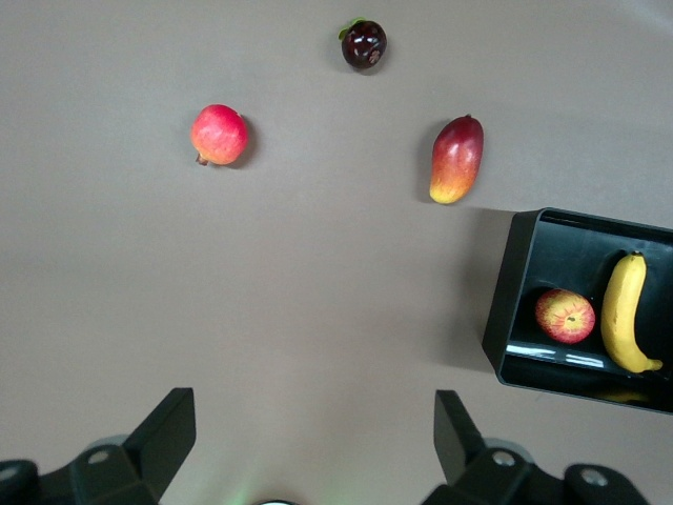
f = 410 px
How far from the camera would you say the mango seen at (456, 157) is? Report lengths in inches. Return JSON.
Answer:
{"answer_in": 21.5}
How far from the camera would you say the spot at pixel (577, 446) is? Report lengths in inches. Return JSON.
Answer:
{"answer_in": 26.1}
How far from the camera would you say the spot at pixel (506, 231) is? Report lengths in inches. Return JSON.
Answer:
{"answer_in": 24.3}
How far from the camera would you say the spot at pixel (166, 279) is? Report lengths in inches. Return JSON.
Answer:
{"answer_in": 25.3}
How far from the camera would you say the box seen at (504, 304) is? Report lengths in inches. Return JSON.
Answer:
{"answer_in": 22.9}
